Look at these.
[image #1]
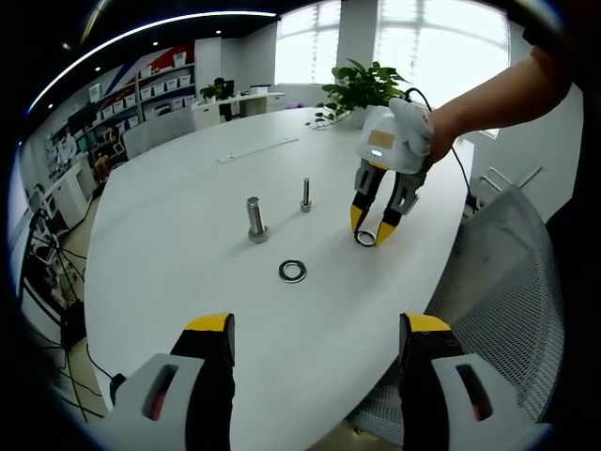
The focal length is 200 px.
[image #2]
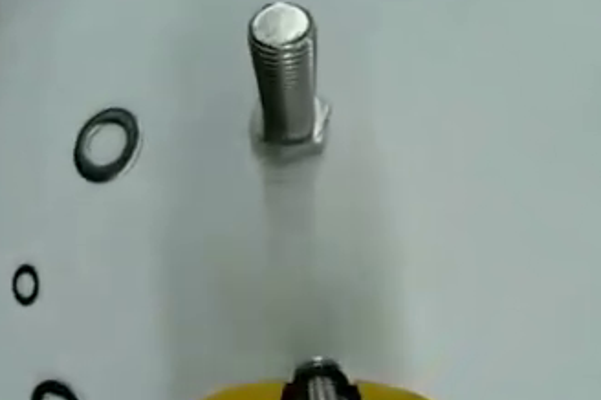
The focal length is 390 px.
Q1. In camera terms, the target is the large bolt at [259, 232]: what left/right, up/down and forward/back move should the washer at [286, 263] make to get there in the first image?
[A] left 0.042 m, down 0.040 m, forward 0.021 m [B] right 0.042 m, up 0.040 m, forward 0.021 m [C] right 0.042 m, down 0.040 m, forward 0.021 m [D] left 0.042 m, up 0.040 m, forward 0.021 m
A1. D

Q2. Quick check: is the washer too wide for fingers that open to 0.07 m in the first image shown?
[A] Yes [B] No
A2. B

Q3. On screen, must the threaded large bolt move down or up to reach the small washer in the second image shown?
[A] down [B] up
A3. A

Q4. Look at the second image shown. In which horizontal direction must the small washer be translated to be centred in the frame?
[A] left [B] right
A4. B

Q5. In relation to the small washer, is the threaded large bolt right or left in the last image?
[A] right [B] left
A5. A

